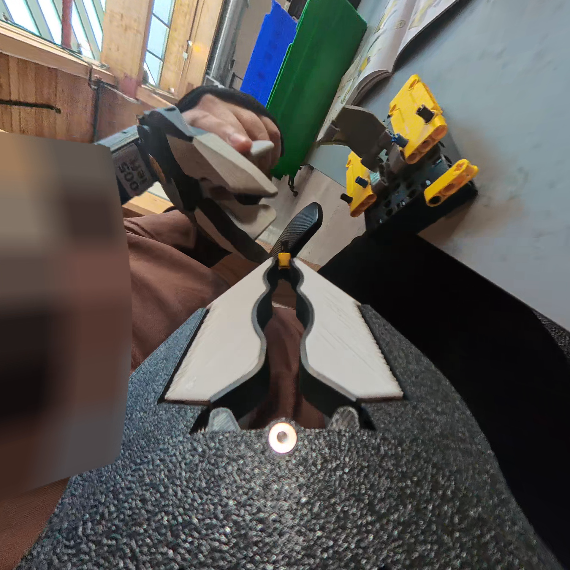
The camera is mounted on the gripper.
> Which lies at the greater depth: the spot at column 175, row 158 or the spot at column 418, row 87?
spot at column 175, row 158
> Next: depth of the spot at column 518, row 361 minus depth of the spot at column 278, row 277. Use mm. Leave out the unit.
100
> how far away is the spot at column 103, row 562 from the camera in this shot
Use mm. Leave out the unit.
37
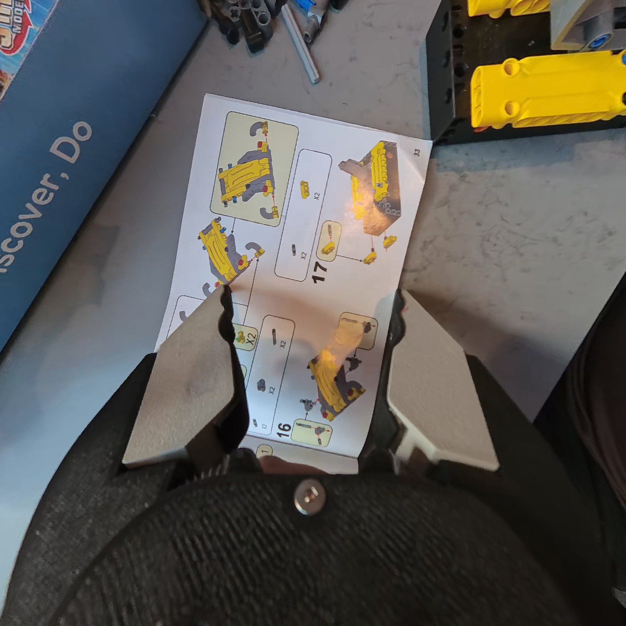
> Which lies at the greater depth: the spot at column 457, row 170 or the spot at column 27, row 170?
spot at column 457, row 170
> how far away is the open instruction booklet at pixel column 305, row 237 from the camera in this shot
Use mm. Leave out the unit.
147
